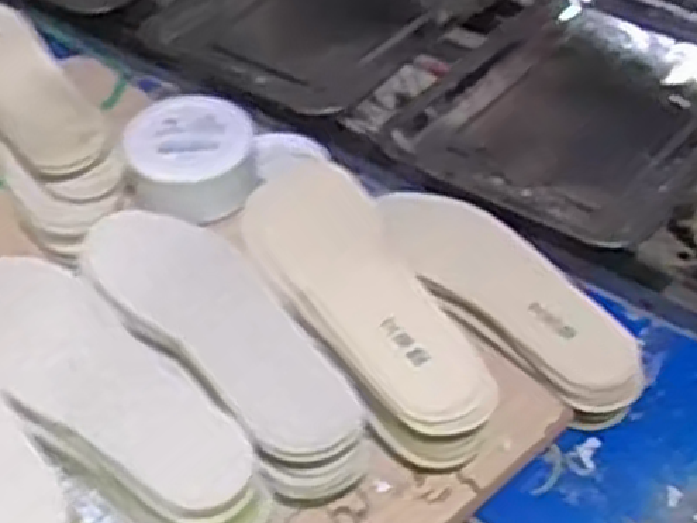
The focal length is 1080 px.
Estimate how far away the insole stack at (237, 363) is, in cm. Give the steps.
Opposite edges: (116, 212), (357, 483)
Real size ≈ 24.5 cm
Apparent size = √((357 − 116)² + (483 − 212)²) = 363 px
Distance = focal length × real size ÷ apparent size = 1080 × 24.5 ÷ 363 = 72.9 cm
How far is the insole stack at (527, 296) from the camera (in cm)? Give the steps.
Opposite edges: (389, 192), (630, 408)
Real size ≈ 24.2 cm
Apparent size = √((630 − 389)² + (408 − 192)²) = 324 px
Distance = focal length × real size ÷ apparent size = 1080 × 24.2 ÷ 324 = 80.7 cm
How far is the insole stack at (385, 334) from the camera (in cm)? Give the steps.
Opposite edges: (273, 175), (473, 457)
Real size ≈ 24.3 cm
Apparent size = √((473 − 273)² + (457 − 175)²) = 346 px
Distance = focal length × real size ÷ apparent size = 1080 × 24.3 ÷ 346 = 75.8 cm
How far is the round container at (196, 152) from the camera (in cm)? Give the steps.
Opposite edges: (120, 146), (255, 146)
Real size ≈ 10.8 cm
Apparent size = 255 − 120 = 135 px
Distance = focal length × real size ÷ apparent size = 1080 × 10.8 ÷ 135 = 86.4 cm
